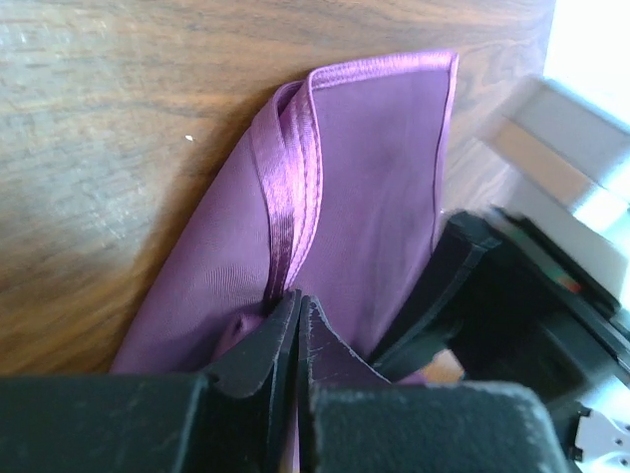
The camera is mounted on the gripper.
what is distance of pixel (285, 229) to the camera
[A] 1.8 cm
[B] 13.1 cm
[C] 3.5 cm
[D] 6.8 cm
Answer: B
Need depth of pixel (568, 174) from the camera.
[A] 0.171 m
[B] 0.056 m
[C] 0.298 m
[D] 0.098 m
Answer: D
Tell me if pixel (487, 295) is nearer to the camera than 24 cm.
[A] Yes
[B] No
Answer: A
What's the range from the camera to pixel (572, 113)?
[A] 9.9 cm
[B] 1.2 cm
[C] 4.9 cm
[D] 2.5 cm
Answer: A
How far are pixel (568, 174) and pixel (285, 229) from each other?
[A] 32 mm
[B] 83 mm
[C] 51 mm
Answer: B
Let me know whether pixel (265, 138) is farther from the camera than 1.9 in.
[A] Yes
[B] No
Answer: A
